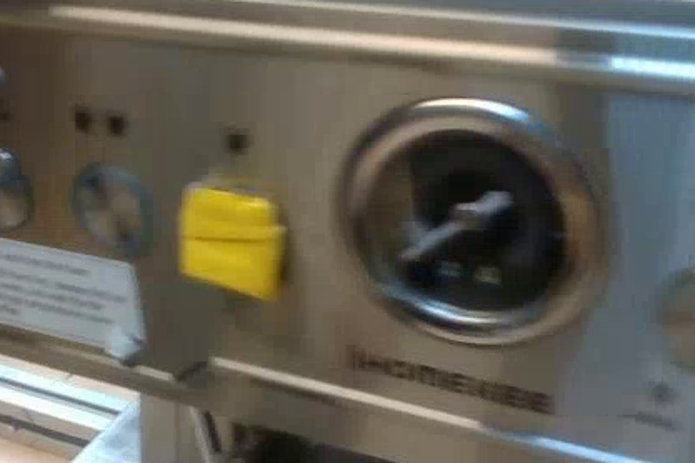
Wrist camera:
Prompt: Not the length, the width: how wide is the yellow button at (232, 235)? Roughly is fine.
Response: 2 cm

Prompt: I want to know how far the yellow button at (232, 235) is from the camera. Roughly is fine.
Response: 20 cm

